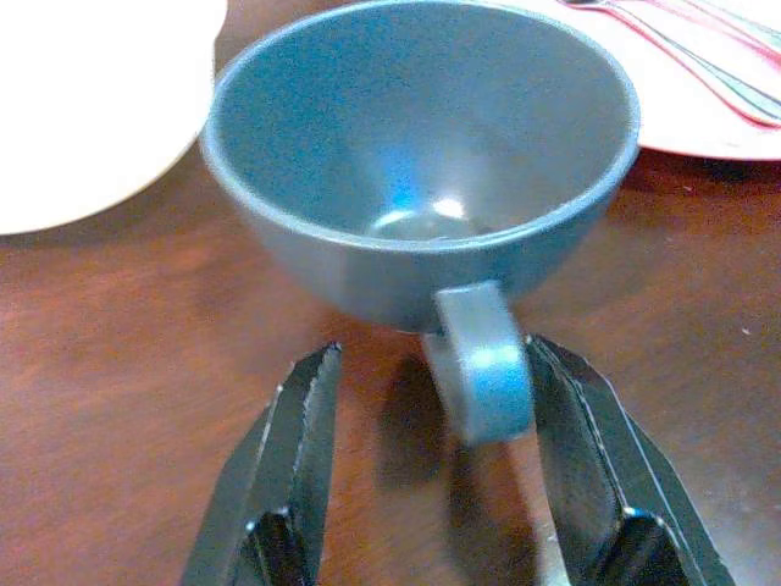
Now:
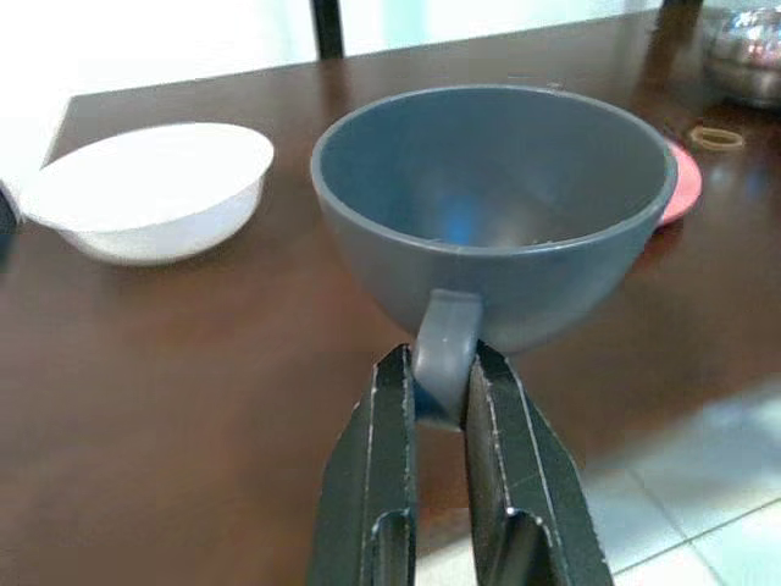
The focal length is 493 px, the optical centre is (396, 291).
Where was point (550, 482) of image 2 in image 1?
on the gripper
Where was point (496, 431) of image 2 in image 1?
on the gripper
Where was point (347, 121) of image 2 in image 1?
moved
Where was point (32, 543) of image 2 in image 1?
out of view
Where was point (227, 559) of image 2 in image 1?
out of view
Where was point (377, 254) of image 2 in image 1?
moved
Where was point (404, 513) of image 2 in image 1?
on the gripper
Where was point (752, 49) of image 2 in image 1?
out of view
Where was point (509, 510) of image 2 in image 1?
on the gripper
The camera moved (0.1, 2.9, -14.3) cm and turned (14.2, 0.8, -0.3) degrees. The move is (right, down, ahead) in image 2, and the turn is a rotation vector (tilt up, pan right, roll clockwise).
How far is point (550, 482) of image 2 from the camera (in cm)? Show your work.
Match in image 1: it moves with the camera, so can't triangulate
Depth by eye ~ 6.8 cm
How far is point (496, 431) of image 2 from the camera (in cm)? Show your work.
Match in image 1: it moves with the camera, so can't triangulate
Depth by eye ~ 7.5 cm
